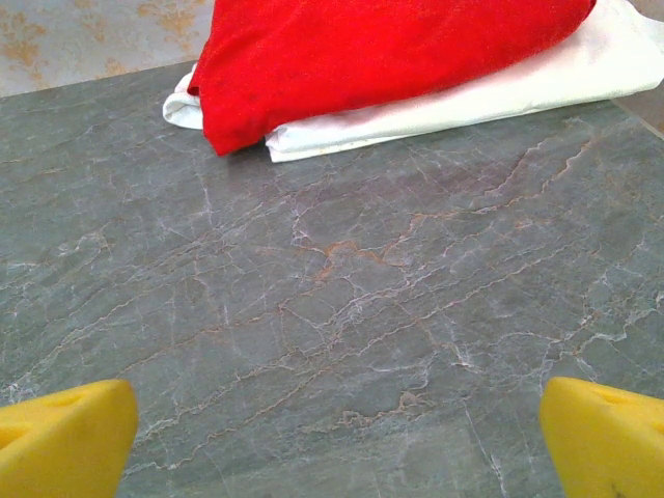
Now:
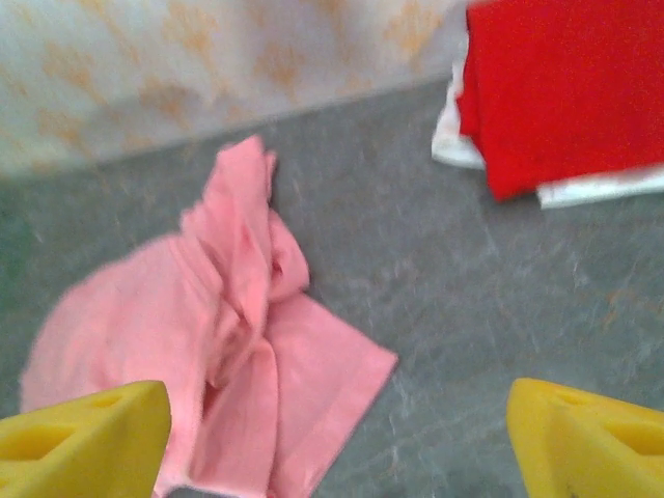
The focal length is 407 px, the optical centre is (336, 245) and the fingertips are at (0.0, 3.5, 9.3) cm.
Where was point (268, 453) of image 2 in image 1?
out of view
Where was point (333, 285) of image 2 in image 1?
out of view
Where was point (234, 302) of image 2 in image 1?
out of view
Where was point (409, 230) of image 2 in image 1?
[113, 199]
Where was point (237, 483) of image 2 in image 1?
out of view
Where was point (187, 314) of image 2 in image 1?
out of view
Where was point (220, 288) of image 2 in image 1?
out of view
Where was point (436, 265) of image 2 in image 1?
[131, 234]
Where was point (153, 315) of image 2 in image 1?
out of view
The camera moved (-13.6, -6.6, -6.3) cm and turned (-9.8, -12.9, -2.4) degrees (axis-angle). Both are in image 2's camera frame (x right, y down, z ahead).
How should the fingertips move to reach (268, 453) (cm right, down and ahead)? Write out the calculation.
Same point in image 1: out of view, so can't triangulate
Depth ≈ 26.3 cm
Right of the camera ≈ -4.4 cm
Down from the camera ≈ 13.6 cm
From the fingertips = (right, down, depth) − fingertips = (-4.4, 13.6, 26.3) − (0.0, 3.5, 9.3) = (-4.4, 10.1, 17.0) cm
Between the fingers? no
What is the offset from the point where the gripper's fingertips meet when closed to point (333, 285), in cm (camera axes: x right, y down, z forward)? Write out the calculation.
Same point in image 1: out of view, so can't triangulate
Depth ≈ 31.9 cm
Right of the camera = (x − centre x) × depth / focal length = (333 − 336) × 31.9 / 407 = -0.2 cm
Down from the camera = (y − centre y) × depth / focal length = (285 − 245) × 31.9 / 407 = 3.1 cm
From the fingertips = (right, down, depth) − fingertips = (-0.2, 3.1, 31.9) − (0.0, 3.5, 9.3) = (-0.2, -0.4, 22.6) cm
Between the fingers? no
